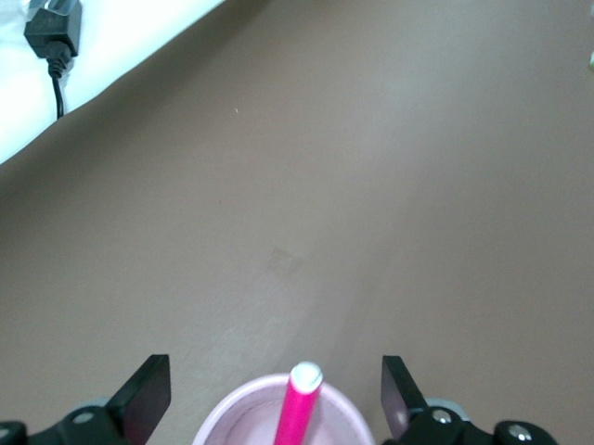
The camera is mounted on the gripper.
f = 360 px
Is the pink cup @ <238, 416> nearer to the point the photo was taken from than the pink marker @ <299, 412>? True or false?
false
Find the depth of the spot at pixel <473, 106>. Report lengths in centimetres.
44.4 cm
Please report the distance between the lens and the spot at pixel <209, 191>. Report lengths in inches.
13.7 in
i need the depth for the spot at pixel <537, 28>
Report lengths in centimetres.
54.7 cm
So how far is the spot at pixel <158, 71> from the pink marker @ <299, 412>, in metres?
0.409 m
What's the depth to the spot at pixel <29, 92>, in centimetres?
38.8 cm
